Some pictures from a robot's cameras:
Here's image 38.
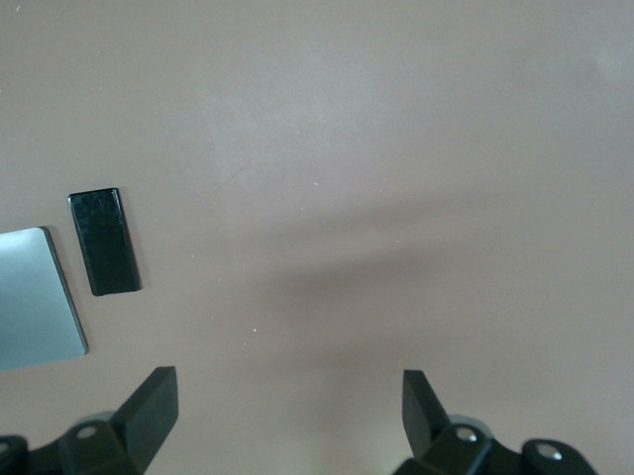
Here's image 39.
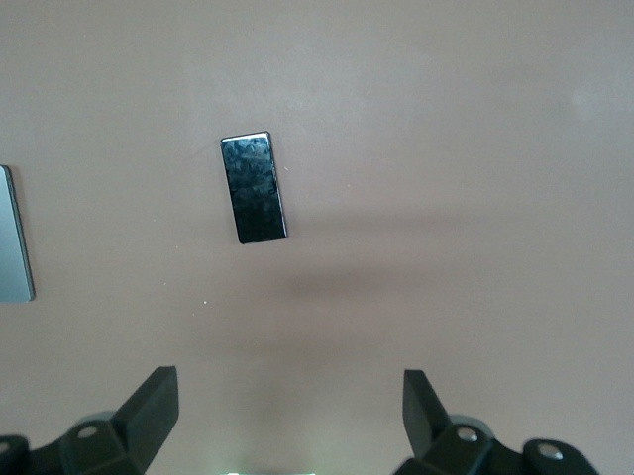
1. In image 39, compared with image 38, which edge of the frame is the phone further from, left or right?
left
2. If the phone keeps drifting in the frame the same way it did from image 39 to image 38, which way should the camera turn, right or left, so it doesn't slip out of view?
left
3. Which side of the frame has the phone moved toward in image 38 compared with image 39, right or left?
left
